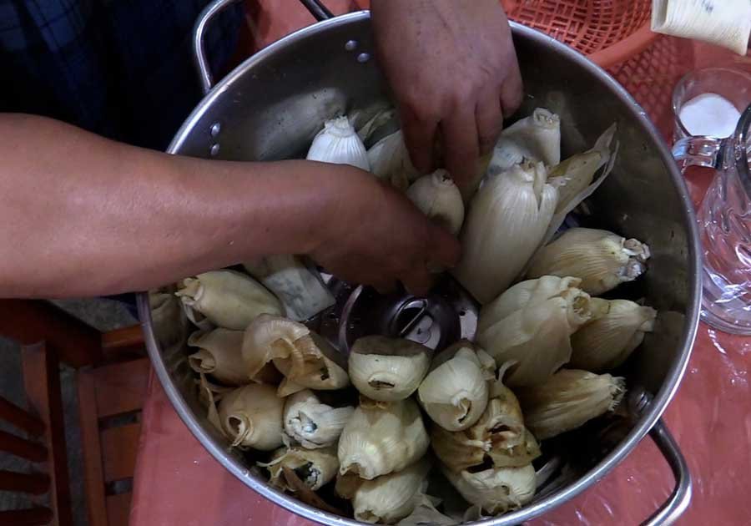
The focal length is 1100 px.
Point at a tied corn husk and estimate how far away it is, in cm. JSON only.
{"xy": [505, 230], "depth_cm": 81.6}
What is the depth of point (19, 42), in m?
0.804
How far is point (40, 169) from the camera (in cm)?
61.0
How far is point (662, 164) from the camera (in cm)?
76.7
